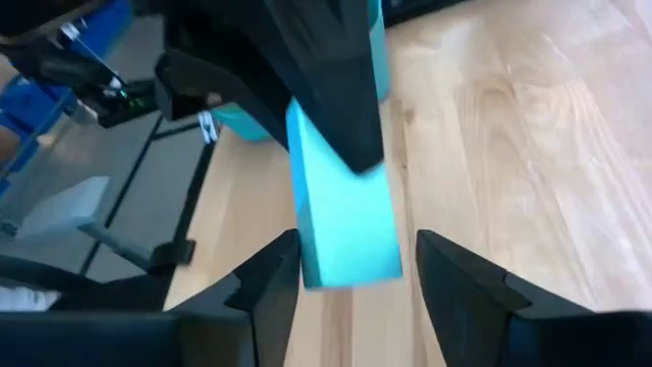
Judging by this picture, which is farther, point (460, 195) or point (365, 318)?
point (460, 195)

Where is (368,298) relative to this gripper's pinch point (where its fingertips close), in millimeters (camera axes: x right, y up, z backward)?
(18, -59, -117)

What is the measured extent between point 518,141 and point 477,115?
1.62 inches

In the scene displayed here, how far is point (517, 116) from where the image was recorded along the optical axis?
0.256m

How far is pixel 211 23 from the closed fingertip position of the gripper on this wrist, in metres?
0.099

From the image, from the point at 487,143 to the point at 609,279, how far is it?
11.7 centimetres

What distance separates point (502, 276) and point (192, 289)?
0.285m

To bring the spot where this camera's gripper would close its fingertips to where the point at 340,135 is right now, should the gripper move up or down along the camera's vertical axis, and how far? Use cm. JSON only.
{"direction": "up", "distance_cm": 3.3}

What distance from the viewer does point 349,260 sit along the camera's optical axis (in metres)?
0.094

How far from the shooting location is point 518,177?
9.02 inches

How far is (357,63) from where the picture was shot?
10.0cm

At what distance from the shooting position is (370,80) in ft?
0.337

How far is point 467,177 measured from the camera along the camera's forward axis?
0.245 m

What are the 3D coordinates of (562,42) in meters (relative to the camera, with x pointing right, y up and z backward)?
(0.200, 0.121, -0.278)

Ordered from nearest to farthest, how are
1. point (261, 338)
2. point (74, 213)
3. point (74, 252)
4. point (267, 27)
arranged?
1. point (261, 338)
2. point (267, 27)
3. point (74, 213)
4. point (74, 252)

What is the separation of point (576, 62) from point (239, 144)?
0.330 metres

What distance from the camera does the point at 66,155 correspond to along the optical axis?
2.644 m

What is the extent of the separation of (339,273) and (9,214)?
333.5 centimetres

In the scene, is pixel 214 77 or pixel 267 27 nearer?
pixel 267 27

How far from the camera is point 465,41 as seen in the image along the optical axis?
0.328 metres

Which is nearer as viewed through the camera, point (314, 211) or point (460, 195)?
point (314, 211)

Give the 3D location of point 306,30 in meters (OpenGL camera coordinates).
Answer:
(-0.006, 0.044, -0.094)

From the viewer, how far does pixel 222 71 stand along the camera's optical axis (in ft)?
0.389

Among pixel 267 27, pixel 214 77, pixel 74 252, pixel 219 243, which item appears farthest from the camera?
pixel 74 252

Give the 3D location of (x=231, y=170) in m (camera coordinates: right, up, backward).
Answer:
(-0.105, 0.015, -0.366)

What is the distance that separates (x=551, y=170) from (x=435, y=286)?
0.185 meters

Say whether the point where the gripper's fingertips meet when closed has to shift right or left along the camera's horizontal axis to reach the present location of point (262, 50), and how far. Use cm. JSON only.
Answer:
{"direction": "left", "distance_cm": 2.9}
